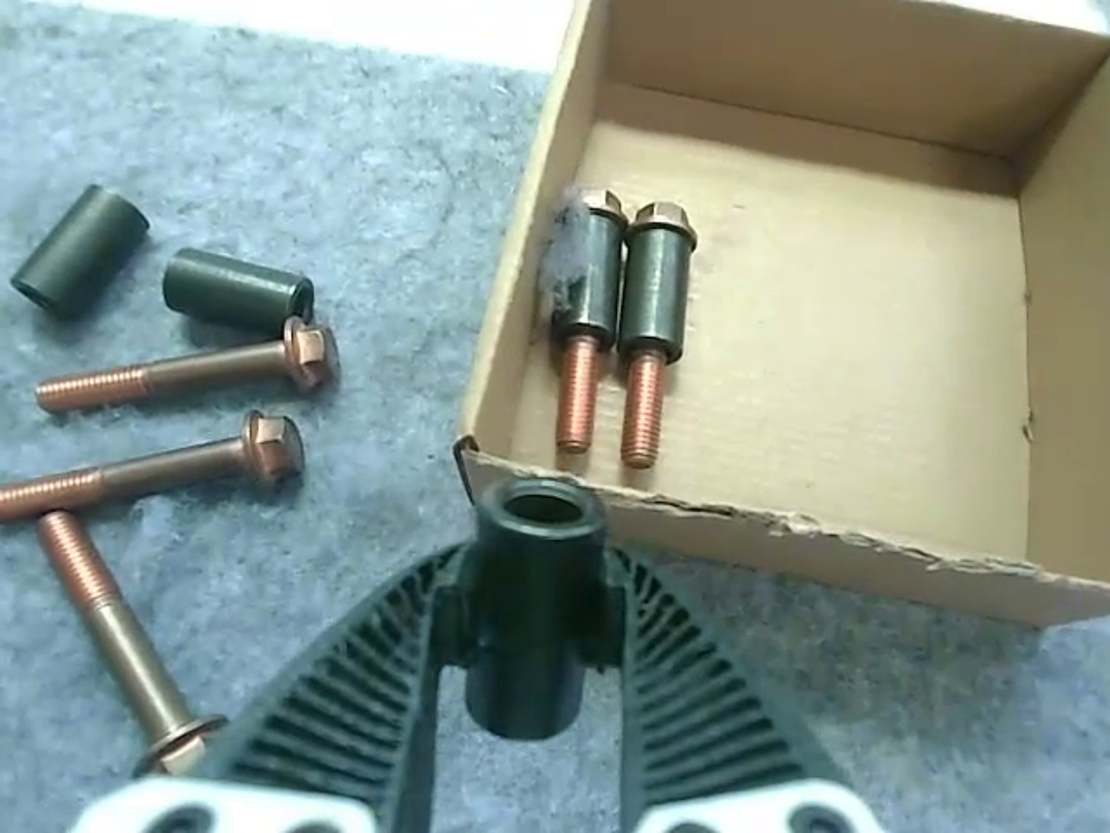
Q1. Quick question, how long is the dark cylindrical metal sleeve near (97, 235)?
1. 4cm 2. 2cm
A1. 1

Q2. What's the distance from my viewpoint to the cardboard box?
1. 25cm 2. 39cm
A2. 1

